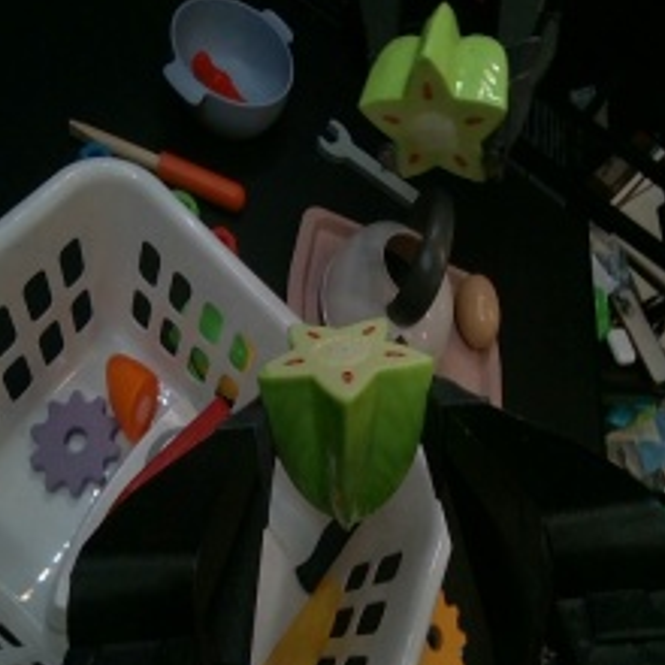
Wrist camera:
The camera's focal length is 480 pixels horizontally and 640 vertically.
### Point to the purple gear.
74,442

### What distance separates the spot at 463,364 from the camera? Reply in plain English.
The distance from the camera to the spot at 463,364 is 0.464 m.

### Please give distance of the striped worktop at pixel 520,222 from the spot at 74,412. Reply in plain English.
No striped worktop in view, so I can't say.

### Find a blue bowl. Give the pixel, then the depth in m.
228,49, 0.507 m

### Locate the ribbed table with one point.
No ribbed table in view, so I can't say.

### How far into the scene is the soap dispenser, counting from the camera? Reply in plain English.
I can't see the soap dispenser here.

### Let me check the distance from the spot at 288,530 to the spot at 158,113. Reply in plain English.
As the crow flies, the spot at 288,530 to the spot at 158,113 is 0.318 m.

